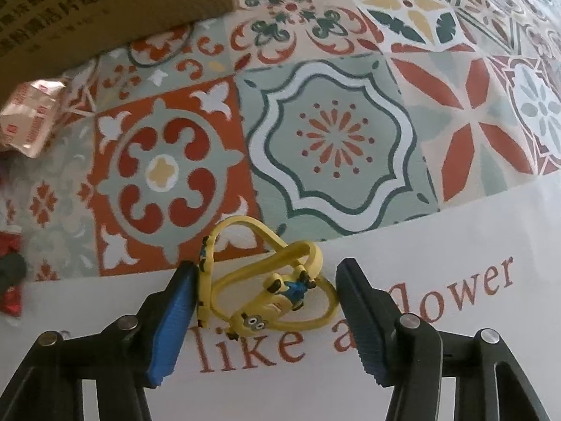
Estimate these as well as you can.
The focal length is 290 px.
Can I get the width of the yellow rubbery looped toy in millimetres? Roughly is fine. 48 mm
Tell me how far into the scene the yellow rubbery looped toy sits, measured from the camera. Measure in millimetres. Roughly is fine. 102 mm
